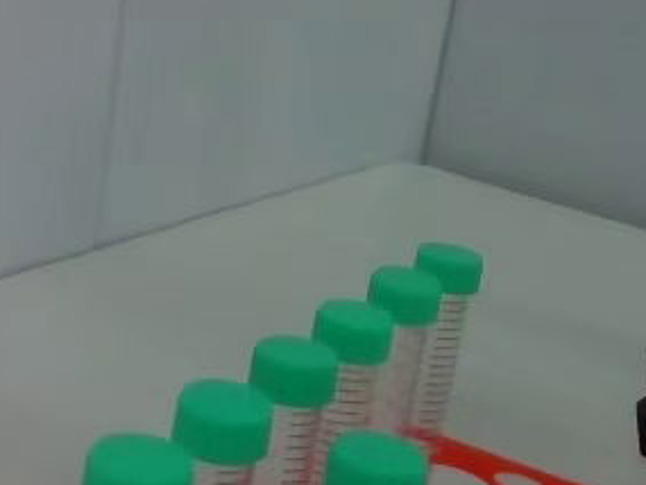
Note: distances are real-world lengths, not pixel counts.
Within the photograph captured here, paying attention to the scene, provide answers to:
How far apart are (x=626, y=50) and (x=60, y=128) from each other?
443 millimetres

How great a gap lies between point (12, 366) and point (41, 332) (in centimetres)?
4.0

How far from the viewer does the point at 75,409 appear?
544mm

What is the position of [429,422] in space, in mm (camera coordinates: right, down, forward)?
(33, 56, 428)

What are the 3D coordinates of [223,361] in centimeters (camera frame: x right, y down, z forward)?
(-4.4, 5.3, 61.3)

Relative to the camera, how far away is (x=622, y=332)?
29.23 inches

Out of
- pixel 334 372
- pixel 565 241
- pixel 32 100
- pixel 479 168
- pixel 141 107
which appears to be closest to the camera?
pixel 334 372

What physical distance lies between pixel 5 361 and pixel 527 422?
0.227m

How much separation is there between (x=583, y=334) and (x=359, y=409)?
1.282ft

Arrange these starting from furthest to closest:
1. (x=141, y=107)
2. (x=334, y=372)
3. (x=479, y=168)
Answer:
(x=479, y=168), (x=141, y=107), (x=334, y=372)

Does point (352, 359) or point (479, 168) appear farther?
point (479, 168)

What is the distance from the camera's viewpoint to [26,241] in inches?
26.19

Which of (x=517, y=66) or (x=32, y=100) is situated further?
(x=517, y=66)

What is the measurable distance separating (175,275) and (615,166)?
0.386 metres

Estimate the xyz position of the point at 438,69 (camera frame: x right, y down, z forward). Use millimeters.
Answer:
(84, -127, 1010)

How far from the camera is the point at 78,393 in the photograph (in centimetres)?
55.7

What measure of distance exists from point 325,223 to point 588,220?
214mm

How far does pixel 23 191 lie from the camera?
0.652 meters

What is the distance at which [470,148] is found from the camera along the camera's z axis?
101.2cm

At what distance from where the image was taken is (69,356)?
589 millimetres

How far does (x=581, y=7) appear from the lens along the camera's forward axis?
953 mm

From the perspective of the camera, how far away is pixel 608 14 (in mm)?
945

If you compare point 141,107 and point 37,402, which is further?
point 141,107
